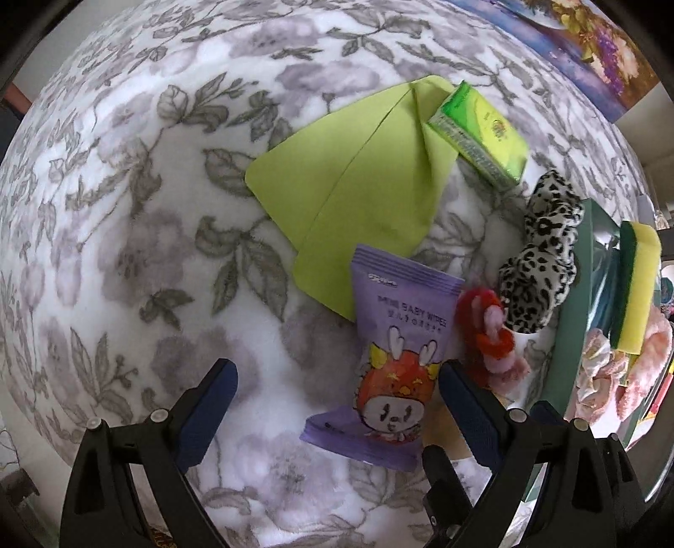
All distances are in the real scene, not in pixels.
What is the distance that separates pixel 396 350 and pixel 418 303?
0.85 inches

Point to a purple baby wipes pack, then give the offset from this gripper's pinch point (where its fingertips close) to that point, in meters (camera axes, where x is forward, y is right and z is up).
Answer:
[398,362], offset (-0.034, 0.025, 0.006)

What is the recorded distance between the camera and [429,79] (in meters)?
0.135

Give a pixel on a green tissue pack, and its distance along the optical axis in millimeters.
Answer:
[480, 130], 108 millimeters

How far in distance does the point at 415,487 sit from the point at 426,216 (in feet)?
0.538

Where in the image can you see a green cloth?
[358, 185]

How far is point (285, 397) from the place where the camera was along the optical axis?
120mm

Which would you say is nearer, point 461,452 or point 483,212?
point 461,452

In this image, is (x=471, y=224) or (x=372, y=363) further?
(x=471, y=224)

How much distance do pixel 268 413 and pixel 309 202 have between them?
0.109 meters

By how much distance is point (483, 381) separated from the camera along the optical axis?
0.112m

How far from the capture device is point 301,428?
12.0 cm

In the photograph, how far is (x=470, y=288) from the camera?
0.131 metres

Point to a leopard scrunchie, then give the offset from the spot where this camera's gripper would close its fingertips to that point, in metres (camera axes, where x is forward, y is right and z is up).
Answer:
[537,257], offset (-0.033, 0.099, 0.051)

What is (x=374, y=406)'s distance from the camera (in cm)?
9.4

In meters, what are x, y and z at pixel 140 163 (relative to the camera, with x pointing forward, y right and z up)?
(0.118, -0.127, 0.082)

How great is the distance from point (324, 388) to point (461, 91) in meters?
0.186

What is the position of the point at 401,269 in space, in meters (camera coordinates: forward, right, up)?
(0.108, 0.028, 0.009)

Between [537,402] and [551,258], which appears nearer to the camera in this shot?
[551,258]

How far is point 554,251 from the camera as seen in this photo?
90mm

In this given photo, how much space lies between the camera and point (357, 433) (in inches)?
3.78

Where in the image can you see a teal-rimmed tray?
[577,304]
